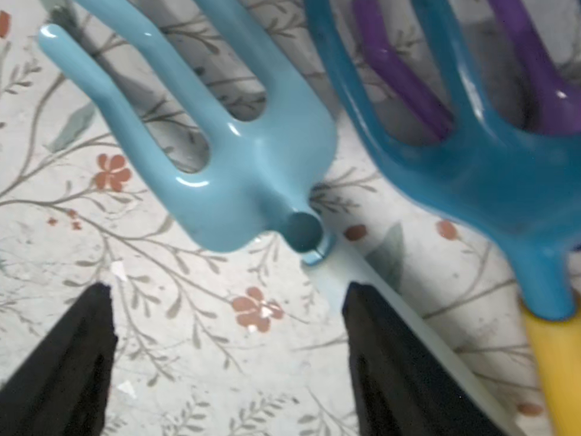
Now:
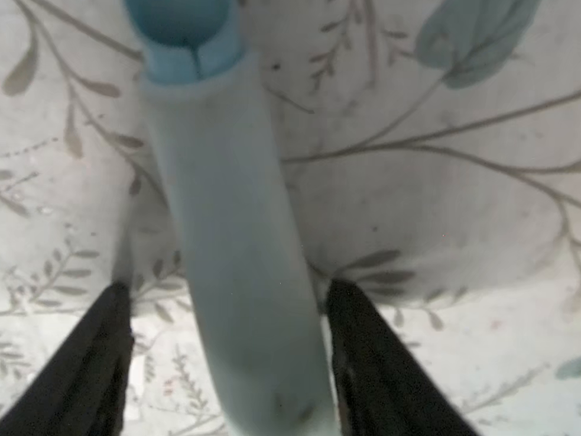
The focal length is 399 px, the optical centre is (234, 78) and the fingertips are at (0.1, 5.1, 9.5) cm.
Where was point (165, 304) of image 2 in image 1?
out of view
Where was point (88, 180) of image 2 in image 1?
[203, 360]
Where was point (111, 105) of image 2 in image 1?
[213, 322]
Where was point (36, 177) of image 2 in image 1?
[179, 359]
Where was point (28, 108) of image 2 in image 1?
[176, 325]
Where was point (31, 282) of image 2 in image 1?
[174, 422]
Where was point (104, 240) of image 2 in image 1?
[212, 396]
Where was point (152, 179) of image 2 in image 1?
[234, 360]
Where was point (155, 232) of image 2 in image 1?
[238, 390]
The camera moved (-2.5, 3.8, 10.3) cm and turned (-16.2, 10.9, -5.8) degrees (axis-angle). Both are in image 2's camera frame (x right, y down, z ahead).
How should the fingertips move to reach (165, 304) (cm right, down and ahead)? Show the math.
Match in image 1: out of view, so can't triangulate
Depth by eye ≈ 9.9 cm
Right of the camera ≈ -1.7 cm
Down from the camera ≈ 5.2 cm
Offset = (right, down, depth) - fingertips = (-1.7, 5.2, 9.9) - (0.1, 5.1, 9.5) = (-1.8, 0.1, 0.4) cm
Between the fingers? yes
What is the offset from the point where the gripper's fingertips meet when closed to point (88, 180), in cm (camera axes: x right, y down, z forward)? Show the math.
Match in image 1: (203, 360)
Lens distortion: small, but non-square pixels can throw off triangulation
Depth by eye ≈ 8.4 cm
Right of the camera ≈ -3.1 cm
Down from the camera ≈ 2.0 cm
Offset = (right, down, depth) - fingertips = (-3.1, 2.0, 8.4) - (0.1, 5.1, 9.5) = (-3.2, -3.1, -1.1) cm
Between the fingers? no
